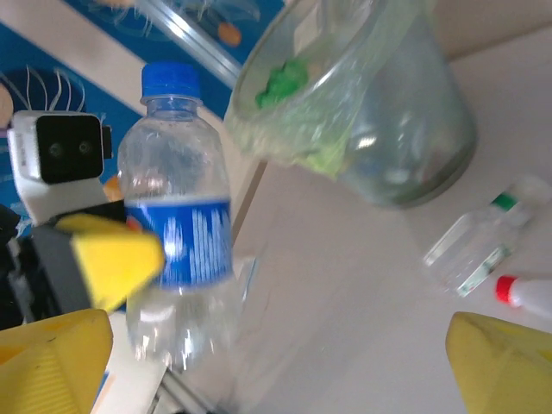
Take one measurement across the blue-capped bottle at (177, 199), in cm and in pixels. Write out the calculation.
True size ≈ 16.0 cm
Edge pixels: (170, 63), (187, 368)
Size in pixels = √((187 - 170)² + (368 - 63)²) = 305 px
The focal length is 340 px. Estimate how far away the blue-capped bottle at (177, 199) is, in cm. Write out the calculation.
Distance = focal length · true size / size in pixels = 340 · 16.0 / 305 = 17.8 cm
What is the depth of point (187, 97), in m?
0.181
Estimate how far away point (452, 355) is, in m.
0.092
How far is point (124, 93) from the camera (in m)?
0.740
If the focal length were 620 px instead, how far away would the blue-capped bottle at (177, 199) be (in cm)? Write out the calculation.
Distance = focal length · true size / size in pixels = 620 · 16.0 / 305 = 32.5 cm
